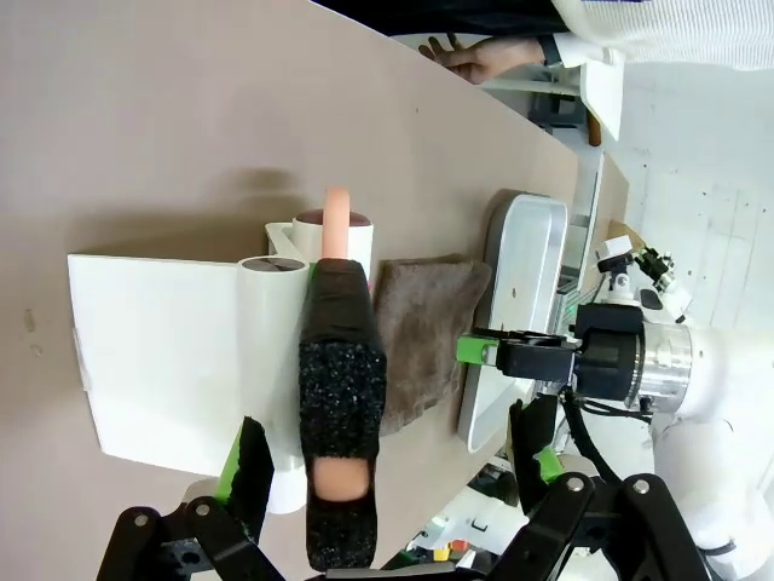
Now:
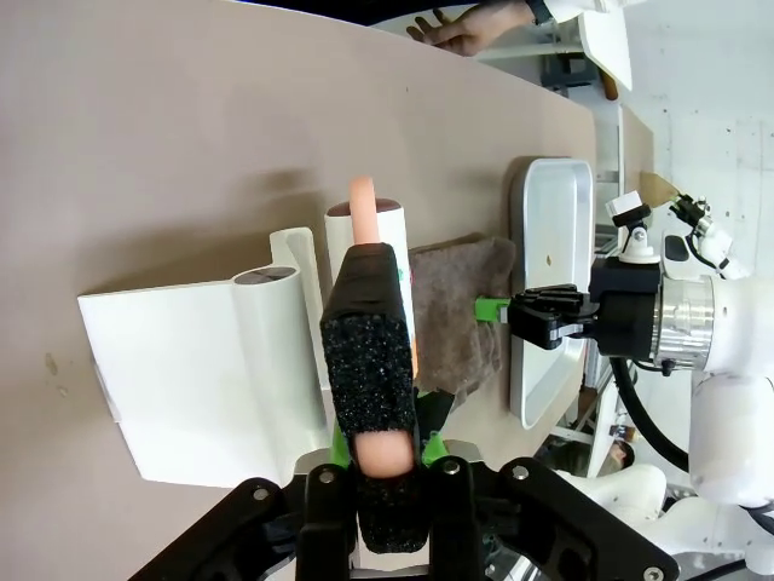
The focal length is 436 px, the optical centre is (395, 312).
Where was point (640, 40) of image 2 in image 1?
[633, 93]
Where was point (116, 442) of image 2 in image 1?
[81, 412]
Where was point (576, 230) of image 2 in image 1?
[543, 268]
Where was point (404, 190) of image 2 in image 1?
[395, 204]
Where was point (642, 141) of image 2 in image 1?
[618, 190]
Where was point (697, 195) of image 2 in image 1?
[663, 251]
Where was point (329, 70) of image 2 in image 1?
[349, 74]
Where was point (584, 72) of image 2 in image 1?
[572, 114]
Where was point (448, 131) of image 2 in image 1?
[445, 153]
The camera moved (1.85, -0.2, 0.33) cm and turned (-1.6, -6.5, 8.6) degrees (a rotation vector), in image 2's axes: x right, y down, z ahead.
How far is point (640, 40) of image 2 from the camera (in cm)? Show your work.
Match in image 1: (633, 93)
Lens distortion: too large to triangulate
Depth ≈ 254.9 cm
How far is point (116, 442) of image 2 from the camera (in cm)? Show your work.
Match in image 1: (81, 412)
Lens distortion: too large to triangulate
Depth ≈ 18.4 cm
